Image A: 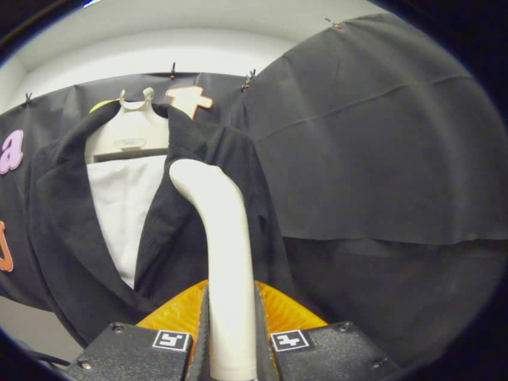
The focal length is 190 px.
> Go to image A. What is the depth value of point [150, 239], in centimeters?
19.3 centimetres
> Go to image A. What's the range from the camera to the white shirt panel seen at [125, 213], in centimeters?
20.0 centimetres
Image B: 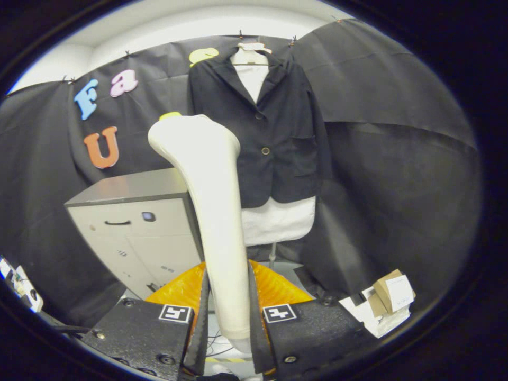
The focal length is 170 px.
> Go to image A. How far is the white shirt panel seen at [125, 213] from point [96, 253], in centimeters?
7.1 centimetres
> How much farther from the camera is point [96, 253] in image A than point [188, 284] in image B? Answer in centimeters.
6.0 centimetres
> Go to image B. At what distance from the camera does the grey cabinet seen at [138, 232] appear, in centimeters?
44.1 centimetres
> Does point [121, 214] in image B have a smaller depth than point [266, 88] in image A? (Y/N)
Y
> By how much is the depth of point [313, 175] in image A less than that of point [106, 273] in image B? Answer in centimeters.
23.0 centimetres
